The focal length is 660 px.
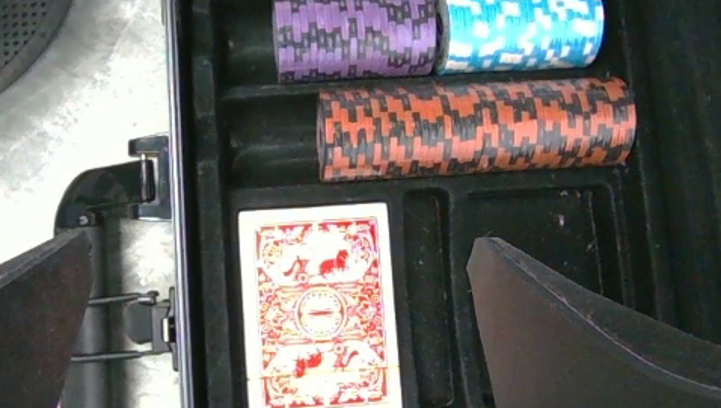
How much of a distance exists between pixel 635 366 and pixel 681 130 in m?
0.227

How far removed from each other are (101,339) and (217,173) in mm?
89

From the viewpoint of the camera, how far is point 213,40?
273 mm

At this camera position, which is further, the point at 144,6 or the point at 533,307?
the point at 144,6

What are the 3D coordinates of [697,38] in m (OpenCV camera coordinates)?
(0.137, -0.068, 0.276)

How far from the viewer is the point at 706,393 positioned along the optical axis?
0.067 m

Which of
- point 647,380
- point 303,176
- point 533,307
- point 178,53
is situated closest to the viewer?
point 647,380

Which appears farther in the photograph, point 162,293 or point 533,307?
point 162,293

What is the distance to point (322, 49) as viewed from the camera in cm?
27.2

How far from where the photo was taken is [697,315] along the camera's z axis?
0.918 feet

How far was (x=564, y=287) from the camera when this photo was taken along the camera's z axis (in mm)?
113

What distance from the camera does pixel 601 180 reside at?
0.305m

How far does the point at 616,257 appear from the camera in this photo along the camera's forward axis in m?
0.308

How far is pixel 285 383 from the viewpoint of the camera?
280 millimetres

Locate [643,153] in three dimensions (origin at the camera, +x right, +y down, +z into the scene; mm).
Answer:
(120, -22, 291)

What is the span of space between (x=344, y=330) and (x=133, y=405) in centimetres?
10.3

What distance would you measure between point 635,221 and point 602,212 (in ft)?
0.060

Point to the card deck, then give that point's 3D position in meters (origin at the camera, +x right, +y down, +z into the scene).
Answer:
(320, 315), at (-0.018, 0.047, 0.284)
